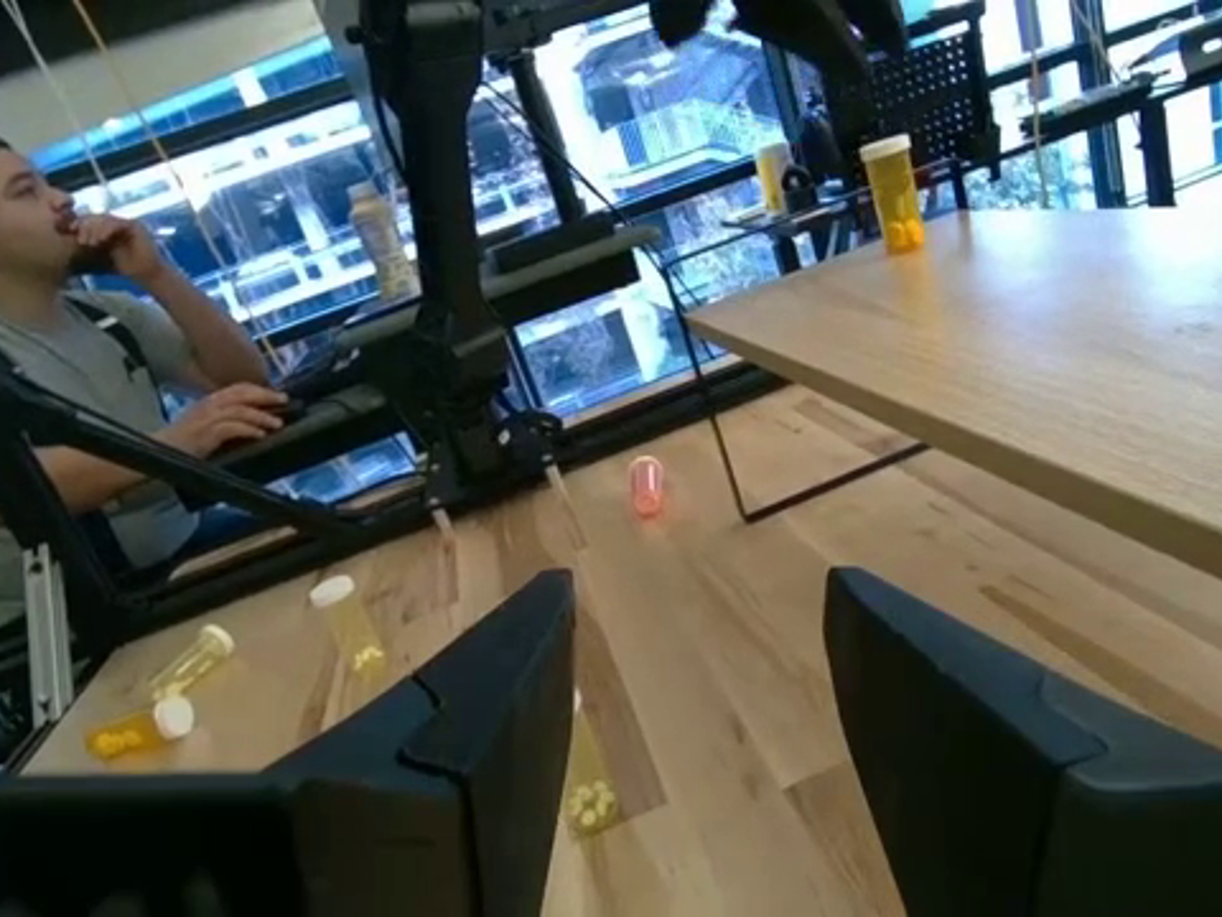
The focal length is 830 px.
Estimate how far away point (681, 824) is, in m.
0.33
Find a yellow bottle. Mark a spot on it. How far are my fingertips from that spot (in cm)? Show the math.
Where the fingertips would meet: pixel (716, 602), depth ≈ 10.9 cm
Yellow bottle: pixel (151, 727), depth ≈ 53.7 cm
Forward = object depth - fingertip depth = 53.7 - 10.9 = 42.8 cm
Right of the fingertips ≈ -32.8 cm
Down from the fingertips ≈ 15.6 cm
Straight-line distance = √(forward² + right² + down²) = √(42.8² + (-32.8)² + 15.6²) = 56.1 cm
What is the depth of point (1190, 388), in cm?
21.1
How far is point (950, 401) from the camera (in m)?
0.26
